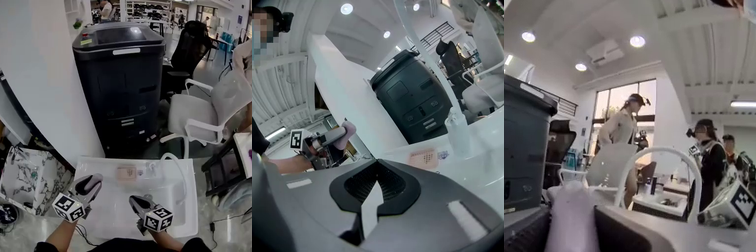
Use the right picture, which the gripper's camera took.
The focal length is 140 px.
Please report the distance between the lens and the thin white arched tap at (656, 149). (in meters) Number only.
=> 0.367
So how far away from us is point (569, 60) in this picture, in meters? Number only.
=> 5.529
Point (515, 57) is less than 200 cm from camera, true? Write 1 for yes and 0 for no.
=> 0
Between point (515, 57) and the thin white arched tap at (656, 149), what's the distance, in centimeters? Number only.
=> 615.0
